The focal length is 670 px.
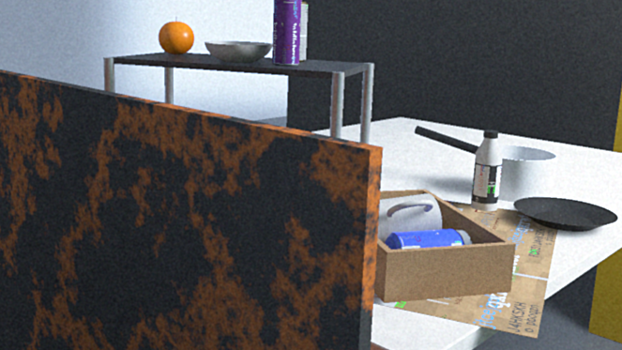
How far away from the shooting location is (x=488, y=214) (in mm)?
1372

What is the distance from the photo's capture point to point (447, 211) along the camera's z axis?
45.48 inches

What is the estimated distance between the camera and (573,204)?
1.405 m

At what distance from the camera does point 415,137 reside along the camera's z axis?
2.168 m

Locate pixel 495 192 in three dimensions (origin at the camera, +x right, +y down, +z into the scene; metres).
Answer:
(0.382, 0.036, 1.390)

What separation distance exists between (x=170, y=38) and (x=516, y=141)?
1.242 meters

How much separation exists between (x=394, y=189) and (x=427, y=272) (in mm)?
599

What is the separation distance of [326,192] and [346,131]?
157.2 centimetres

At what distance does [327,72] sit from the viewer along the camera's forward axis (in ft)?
3.920

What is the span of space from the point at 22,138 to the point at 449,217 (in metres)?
0.731

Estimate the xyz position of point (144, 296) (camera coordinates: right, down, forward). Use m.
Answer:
(-0.229, 0.166, 0.919)

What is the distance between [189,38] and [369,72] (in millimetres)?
393

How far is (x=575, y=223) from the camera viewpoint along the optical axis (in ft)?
4.333

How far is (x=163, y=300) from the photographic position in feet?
2.913

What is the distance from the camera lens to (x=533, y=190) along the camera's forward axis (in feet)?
4.790

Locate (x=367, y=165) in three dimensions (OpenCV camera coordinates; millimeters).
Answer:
(52, -9, 620)

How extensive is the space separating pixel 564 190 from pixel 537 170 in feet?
0.605

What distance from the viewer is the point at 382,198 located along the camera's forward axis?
1.227 m
